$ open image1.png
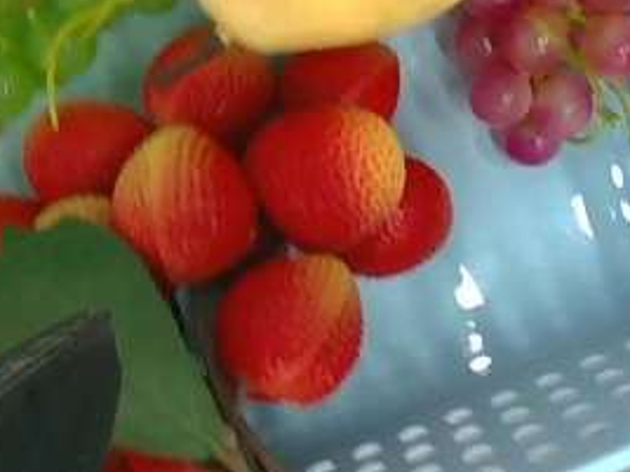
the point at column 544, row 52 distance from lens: 249mm
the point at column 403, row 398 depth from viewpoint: 298mm
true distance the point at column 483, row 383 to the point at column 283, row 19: 142mm
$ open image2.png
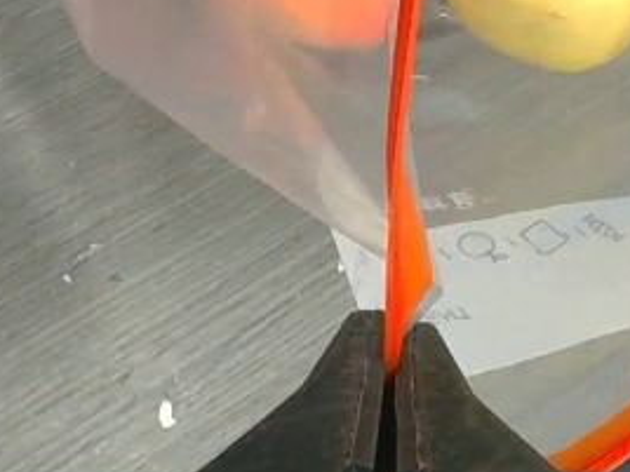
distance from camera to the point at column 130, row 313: 312mm
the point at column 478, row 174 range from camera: 364mm
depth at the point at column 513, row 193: 372mm
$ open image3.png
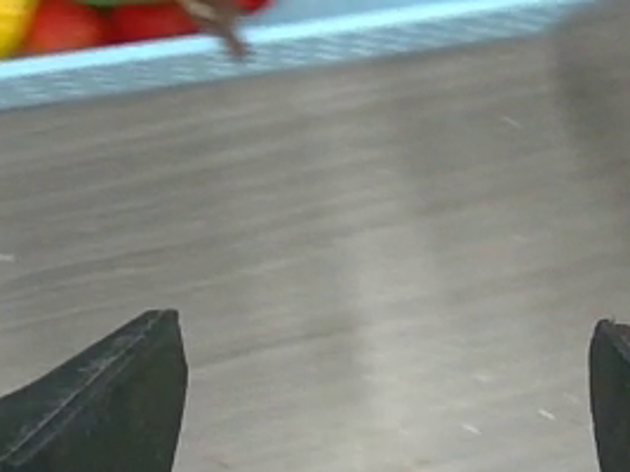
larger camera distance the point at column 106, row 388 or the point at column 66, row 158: the point at column 66, row 158
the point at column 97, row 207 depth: 397mm
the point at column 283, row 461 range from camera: 393mm
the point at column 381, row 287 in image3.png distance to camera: 401mm
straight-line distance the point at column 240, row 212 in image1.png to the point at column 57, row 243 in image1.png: 44mm
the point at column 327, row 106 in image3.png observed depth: 405mm
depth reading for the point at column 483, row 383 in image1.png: 294mm
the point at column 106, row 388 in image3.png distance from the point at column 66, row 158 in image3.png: 302mm
